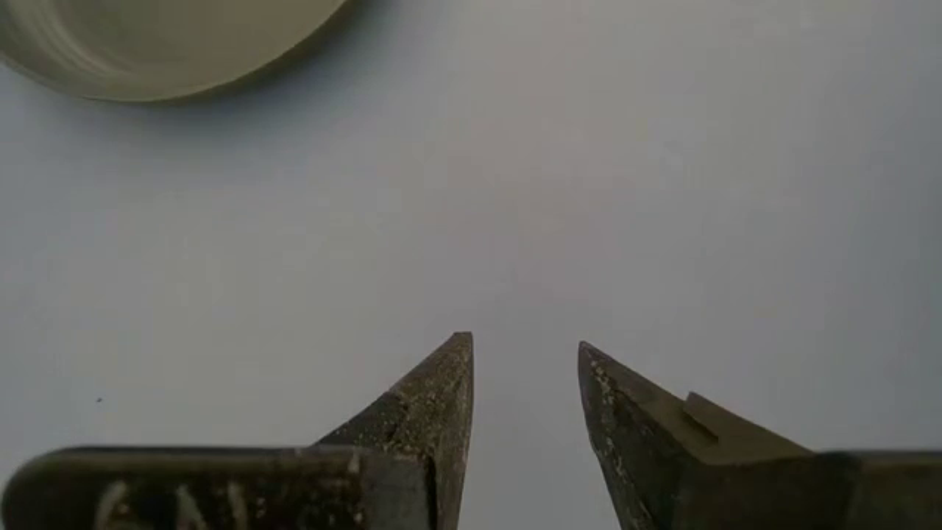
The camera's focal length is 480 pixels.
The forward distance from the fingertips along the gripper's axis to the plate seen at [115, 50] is 0.139 meters.
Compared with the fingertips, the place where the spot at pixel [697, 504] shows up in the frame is lower.
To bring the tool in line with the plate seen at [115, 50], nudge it left.
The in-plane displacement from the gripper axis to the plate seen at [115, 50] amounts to 0.174 meters left and 0.073 meters up.
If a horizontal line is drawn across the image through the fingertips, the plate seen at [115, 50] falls above it.
